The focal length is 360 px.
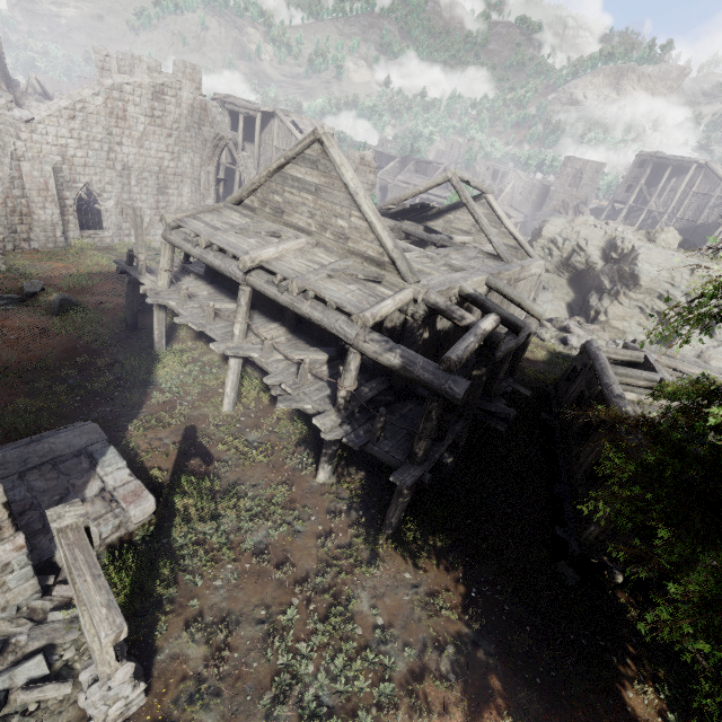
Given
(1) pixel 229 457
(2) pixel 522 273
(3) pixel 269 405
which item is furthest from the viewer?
(2) pixel 522 273

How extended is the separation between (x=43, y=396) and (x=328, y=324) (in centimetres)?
1025

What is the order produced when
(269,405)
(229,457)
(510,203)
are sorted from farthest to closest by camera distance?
(510,203) → (269,405) → (229,457)

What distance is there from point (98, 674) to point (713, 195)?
60455 mm

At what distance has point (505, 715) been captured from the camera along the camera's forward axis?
22.2 ft

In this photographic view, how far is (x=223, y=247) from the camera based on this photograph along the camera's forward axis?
11008mm

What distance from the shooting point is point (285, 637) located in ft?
23.6

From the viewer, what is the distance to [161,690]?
6.25m

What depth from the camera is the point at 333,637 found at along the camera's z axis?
7363mm

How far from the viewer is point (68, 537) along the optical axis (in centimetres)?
365

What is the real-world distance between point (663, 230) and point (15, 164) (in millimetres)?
42821

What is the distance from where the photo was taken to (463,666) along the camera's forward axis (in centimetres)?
732

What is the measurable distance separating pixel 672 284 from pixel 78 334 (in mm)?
32499

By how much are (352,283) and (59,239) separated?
74.4ft

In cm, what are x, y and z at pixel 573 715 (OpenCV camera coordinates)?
(408, 680, 692)

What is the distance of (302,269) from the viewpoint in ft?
34.1

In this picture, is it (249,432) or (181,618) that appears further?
(249,432)

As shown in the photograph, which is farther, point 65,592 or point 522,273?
point 522,273

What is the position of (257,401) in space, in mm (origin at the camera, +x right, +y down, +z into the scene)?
(-3860, 1498, 13500)

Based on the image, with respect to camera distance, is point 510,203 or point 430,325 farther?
point 510,203

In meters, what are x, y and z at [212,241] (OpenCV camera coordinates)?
(-4.64, -3.72, 11.29)

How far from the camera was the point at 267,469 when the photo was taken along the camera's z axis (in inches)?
423

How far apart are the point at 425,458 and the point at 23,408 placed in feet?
39.3
